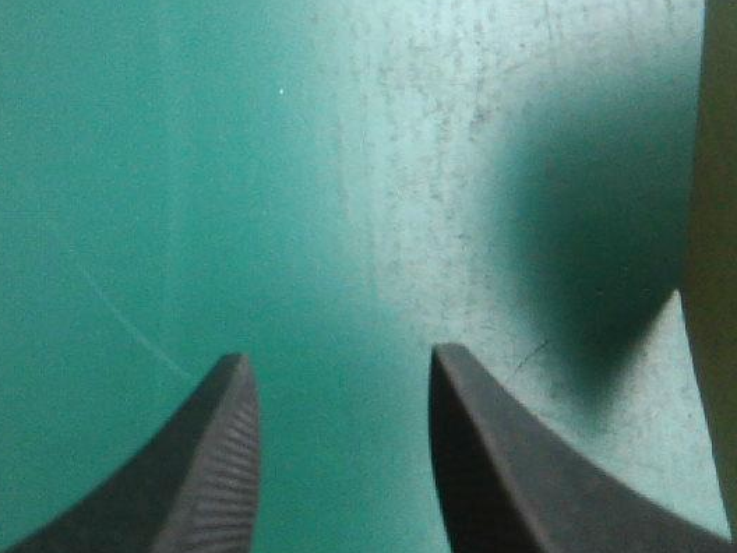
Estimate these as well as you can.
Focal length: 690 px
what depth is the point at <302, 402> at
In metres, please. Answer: 0.267 m
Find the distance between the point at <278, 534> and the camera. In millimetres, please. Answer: 264 mm
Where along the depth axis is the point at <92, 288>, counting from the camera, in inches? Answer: 10.7 in
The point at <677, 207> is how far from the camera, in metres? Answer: 0.269 m
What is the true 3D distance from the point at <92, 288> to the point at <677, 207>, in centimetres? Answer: 22.9 cm
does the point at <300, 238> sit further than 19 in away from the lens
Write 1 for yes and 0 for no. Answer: 0
